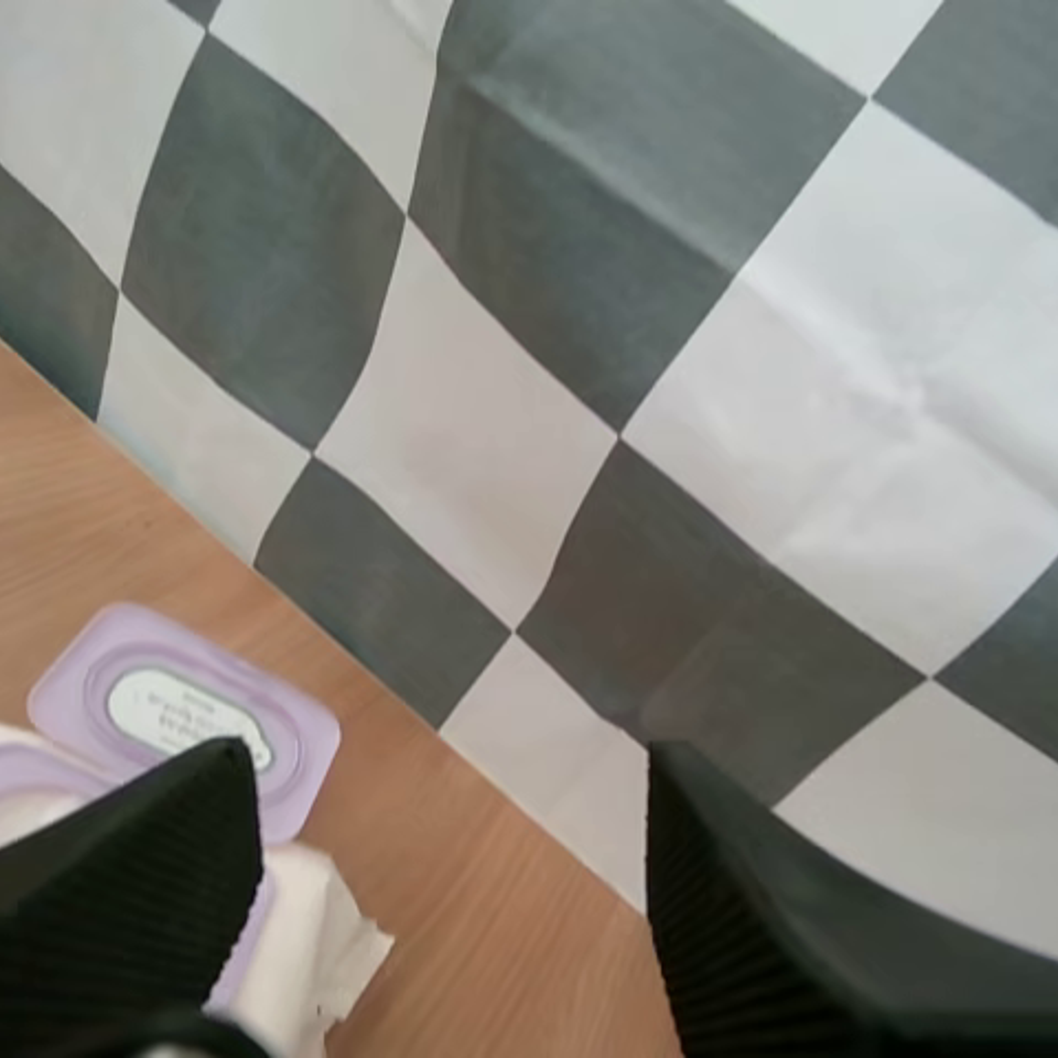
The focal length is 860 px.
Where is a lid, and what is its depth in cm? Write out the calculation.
Position in the image: (142, 688)
Endpoints: (61, 654), (317, 794)
Apparent size = sqrt((317 - 61)**2 + (794 - 654)**2) = 292 px
True size ~ 11.1 cm
Depth = focal length * true size / apparent size = 860 * 11.1 / 292 = 32.7 cm
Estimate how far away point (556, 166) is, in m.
0.343
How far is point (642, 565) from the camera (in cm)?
38.5
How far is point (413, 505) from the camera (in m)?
0.474
